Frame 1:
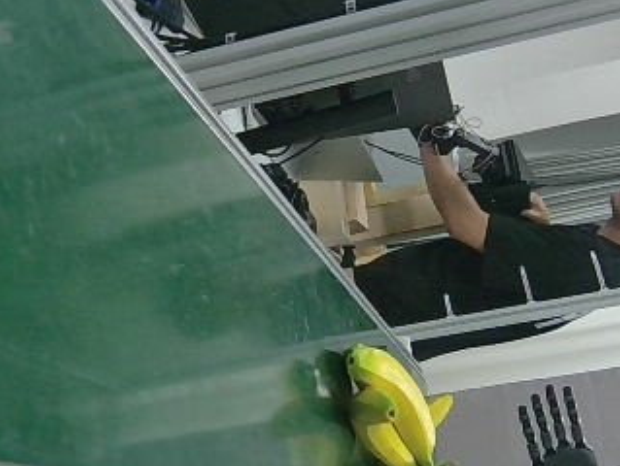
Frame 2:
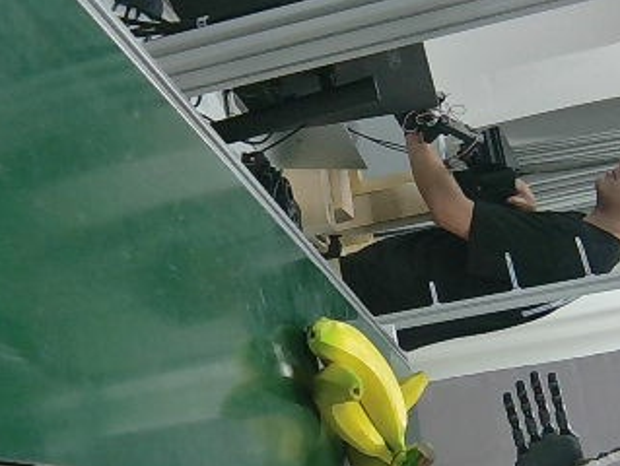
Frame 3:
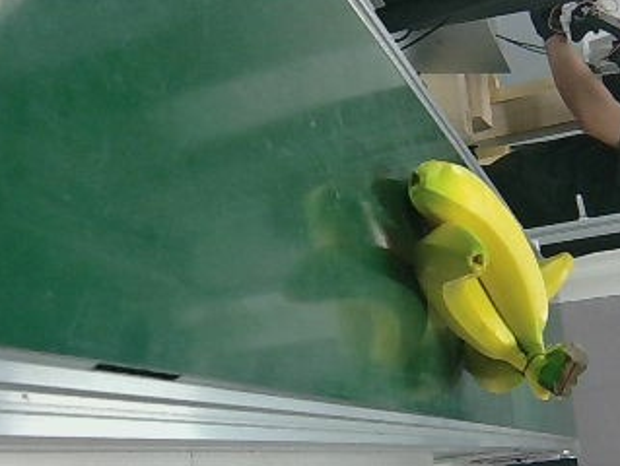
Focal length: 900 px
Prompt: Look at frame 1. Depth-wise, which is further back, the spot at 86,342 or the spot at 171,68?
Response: the spot at 171,68

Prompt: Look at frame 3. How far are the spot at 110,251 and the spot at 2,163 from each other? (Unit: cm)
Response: 4.7 centimeters

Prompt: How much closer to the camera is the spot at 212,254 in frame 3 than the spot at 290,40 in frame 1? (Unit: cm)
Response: 45.0 centimeters

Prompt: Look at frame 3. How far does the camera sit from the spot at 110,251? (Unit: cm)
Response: 26.4 centimeters

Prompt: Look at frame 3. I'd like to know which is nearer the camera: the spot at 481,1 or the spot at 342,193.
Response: the spot at 342,193

